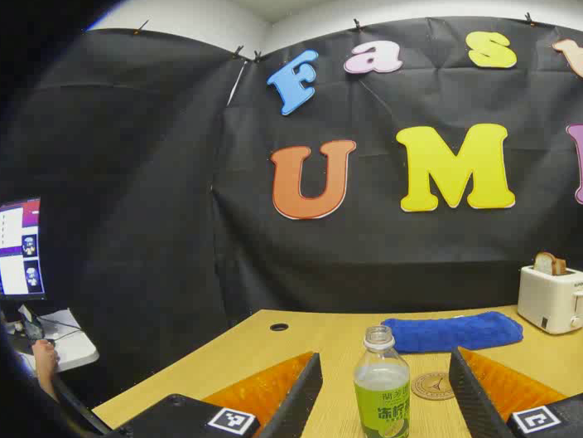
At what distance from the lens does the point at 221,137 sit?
103.2 centimetres

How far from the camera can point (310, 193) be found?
0.832m

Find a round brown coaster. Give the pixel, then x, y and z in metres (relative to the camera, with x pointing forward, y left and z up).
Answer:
(432,386), at (0.291, -0.199, -0.304)

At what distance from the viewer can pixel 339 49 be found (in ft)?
2.893

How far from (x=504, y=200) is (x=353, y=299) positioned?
557 mm

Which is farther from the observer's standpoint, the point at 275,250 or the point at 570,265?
the point at 275,250

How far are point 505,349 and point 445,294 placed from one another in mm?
280

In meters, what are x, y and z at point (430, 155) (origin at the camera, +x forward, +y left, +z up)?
(0.641, -0.372, 0.213)

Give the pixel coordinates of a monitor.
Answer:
(17, 249)

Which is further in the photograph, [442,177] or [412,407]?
[442,177]

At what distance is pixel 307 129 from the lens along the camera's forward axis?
0.888 m

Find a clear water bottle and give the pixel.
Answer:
(382,397)

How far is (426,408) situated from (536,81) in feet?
3.469

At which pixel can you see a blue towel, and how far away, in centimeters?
[452,331], 44.8 centimeters

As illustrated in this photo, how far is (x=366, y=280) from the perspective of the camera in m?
0.714

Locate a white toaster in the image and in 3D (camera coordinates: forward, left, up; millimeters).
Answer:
(555, 298), at (312, -534, -184)

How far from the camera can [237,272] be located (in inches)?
37.24

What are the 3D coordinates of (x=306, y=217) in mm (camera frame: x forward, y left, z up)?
(822, -48, 4)

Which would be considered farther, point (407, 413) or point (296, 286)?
point (296, 286)

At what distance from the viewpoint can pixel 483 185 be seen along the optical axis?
56.2cm

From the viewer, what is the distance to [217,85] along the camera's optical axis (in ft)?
3.340

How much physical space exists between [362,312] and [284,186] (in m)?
0.525
